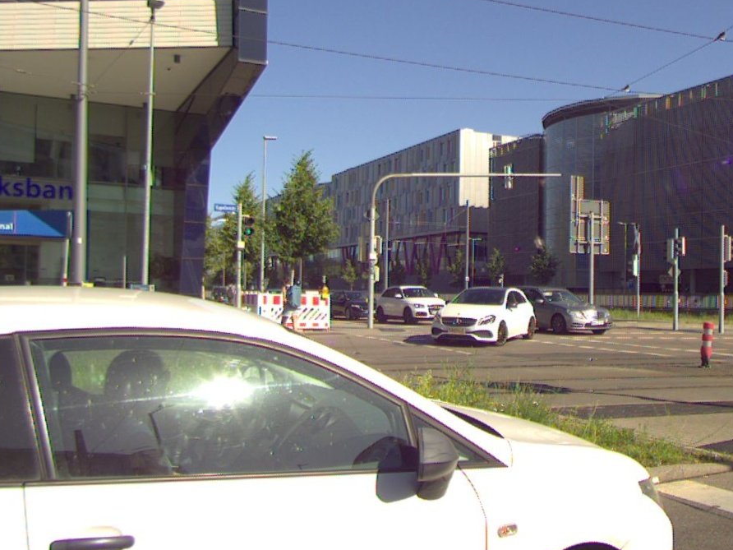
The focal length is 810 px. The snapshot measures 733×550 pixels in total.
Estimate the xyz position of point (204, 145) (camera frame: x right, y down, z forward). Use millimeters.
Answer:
(-6172, -4794, 32094)

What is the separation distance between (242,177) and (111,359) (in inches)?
1747

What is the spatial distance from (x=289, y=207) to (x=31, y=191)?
33.3ft

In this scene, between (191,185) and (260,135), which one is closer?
(191,185)

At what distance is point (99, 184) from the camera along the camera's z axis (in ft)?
111

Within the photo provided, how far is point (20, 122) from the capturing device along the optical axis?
3285 cm

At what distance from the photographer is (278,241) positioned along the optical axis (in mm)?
36027

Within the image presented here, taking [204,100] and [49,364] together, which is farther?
[204,100]

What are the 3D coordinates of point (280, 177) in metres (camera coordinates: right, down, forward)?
(-3.73, -4.16, 36.87)

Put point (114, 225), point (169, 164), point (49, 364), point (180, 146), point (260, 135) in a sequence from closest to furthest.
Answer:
point (49, 364), point (180, 146), point (169, 164), point (114, 225), point (260, 135)

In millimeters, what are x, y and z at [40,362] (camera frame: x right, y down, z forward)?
(-921, 241, 2419)

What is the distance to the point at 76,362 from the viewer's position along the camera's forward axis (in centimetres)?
241

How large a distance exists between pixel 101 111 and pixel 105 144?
4.30 metres

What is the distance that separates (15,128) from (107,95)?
360cm

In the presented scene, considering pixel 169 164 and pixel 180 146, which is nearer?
pixel 180 146

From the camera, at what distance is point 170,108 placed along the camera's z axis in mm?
34848

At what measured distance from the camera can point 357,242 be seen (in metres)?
28.1

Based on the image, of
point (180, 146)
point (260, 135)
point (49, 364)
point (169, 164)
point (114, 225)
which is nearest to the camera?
point (49, 364)

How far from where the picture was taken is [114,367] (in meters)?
2.81

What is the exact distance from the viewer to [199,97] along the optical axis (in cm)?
3294

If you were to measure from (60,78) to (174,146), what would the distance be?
5476 millimetres

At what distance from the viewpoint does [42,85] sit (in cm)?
3232

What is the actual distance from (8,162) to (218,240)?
2338 cm
